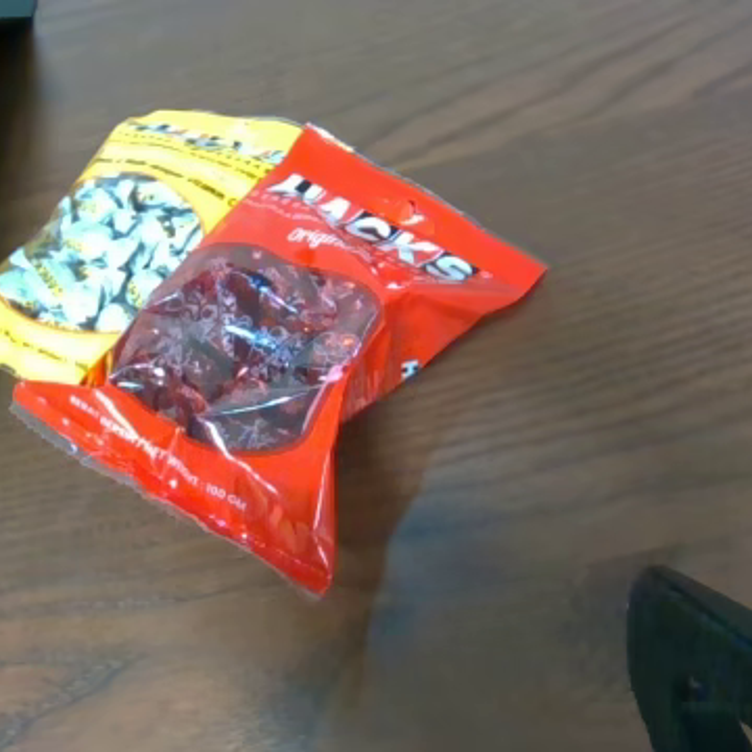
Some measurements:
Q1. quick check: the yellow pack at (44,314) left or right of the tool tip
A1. Left.

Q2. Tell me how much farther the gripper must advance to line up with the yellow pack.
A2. 17 centimetres.

